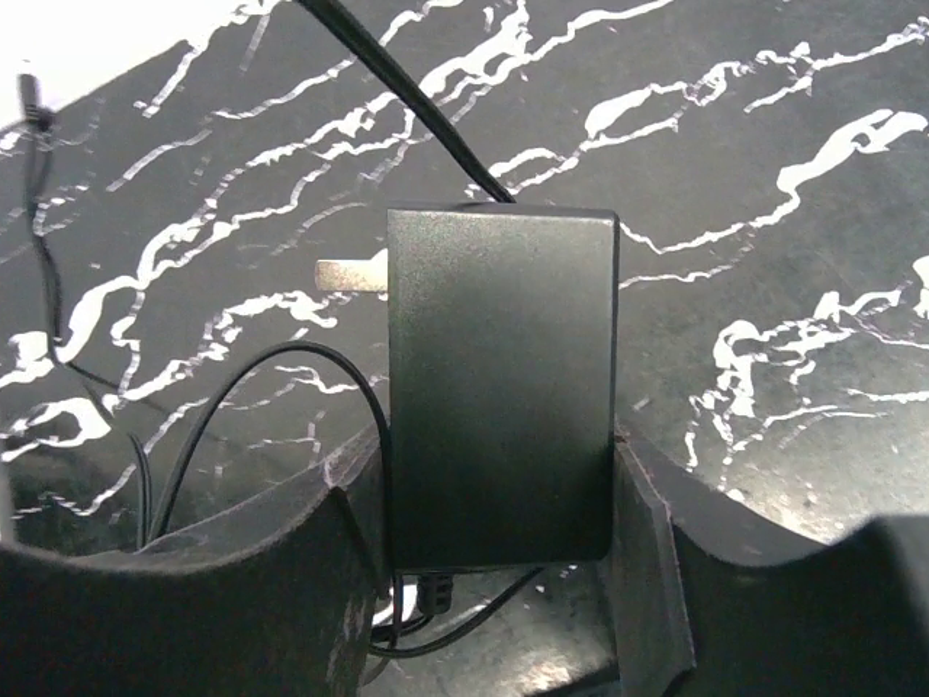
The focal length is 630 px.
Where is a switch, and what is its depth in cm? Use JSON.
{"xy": [501, 363], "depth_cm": 12.0}
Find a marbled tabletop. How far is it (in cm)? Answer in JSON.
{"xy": [864, 219], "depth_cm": 20.6}
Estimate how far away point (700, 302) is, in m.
0.21
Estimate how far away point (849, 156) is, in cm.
21.3
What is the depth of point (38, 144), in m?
0.30
